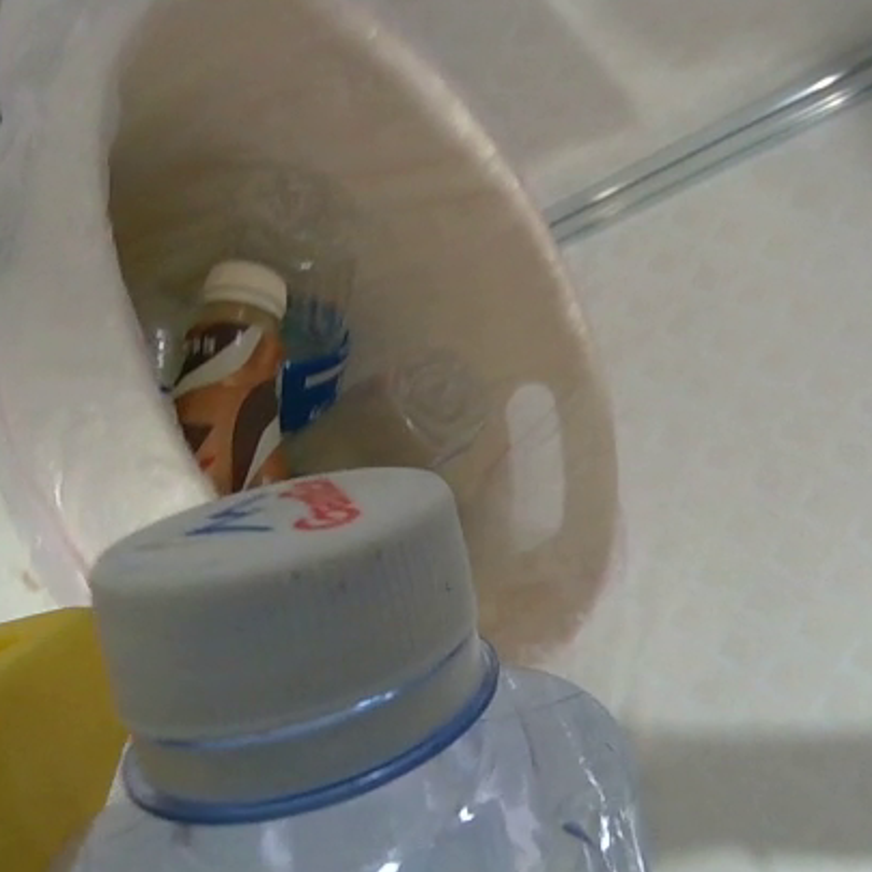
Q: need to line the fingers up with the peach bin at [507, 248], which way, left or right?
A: Left
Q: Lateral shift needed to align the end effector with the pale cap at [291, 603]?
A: Left by 2.5 centimetres
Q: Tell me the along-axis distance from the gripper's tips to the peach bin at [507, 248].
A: 33.0 centimetres
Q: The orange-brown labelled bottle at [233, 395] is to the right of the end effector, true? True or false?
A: False
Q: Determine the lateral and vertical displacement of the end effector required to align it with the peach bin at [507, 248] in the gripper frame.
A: Left by 2.6 centimetres, down by 7.0 centimetres
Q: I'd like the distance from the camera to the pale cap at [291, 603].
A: 7.9 centimetres
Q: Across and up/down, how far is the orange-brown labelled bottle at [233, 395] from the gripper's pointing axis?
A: Left by 12.2 centimetres, down by 8.2 centimetres
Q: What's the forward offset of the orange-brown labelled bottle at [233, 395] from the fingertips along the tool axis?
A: 20.3 centimetres
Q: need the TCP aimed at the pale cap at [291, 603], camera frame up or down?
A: Up
